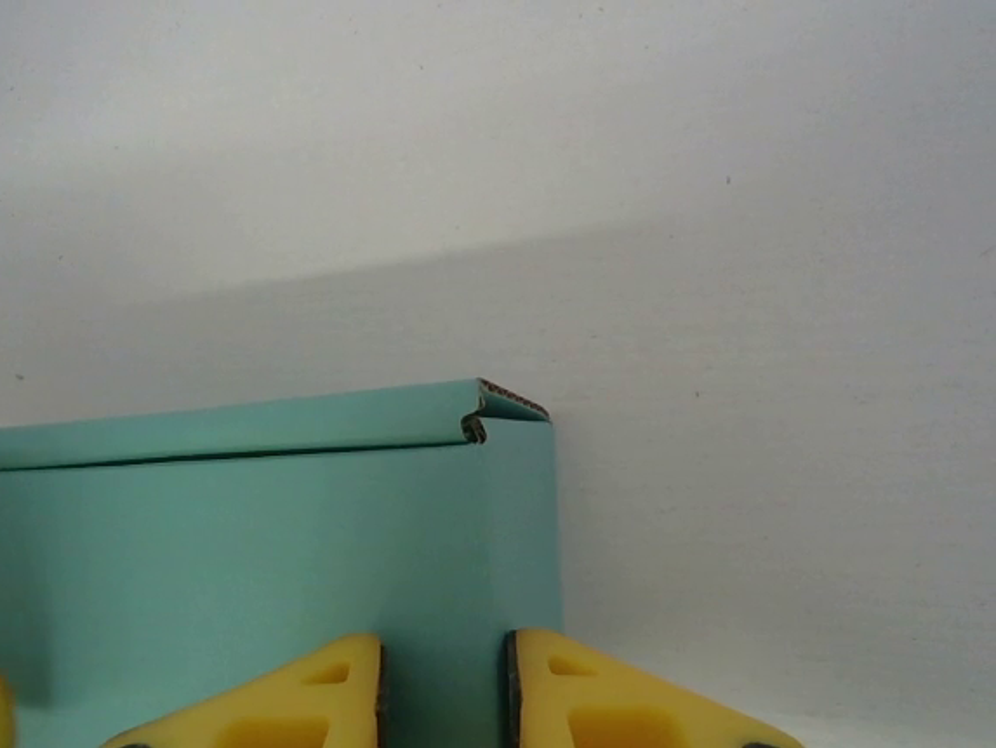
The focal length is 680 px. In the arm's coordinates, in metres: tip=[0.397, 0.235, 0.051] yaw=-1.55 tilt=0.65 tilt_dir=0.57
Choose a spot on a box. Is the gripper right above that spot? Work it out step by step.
Box: pixel (155, 557)
Where the gripper would land: (450, 674)
Offset right in the image ≈ -0.044 m
Offset up in the image ≈ 0.015 m
Image right, in the arm's axes = (cos(yaw), sin(yaw)) = (cos(-1.55), sin(-1.55)) = (0.021, -1.000)
Image up, in the arm's axes = (-sin(yaw), cos(yaw)) = (1.000, 0.021)
Move = offset right · image right + offset up · image up = -0.044 · (0.021, -1.000) + 0.015 · (1.000, 0.021) = (0.014, 0.044) m
Goal = tip + move = (0.397, 0.235) + (0.014, 0.044) = (0.411, 0.279) m
Distance to move = √(0.014² + 0.044²) = 0.046 m
Lined up (within 0.02 m)? 0.046 ≥ 0.02, so no
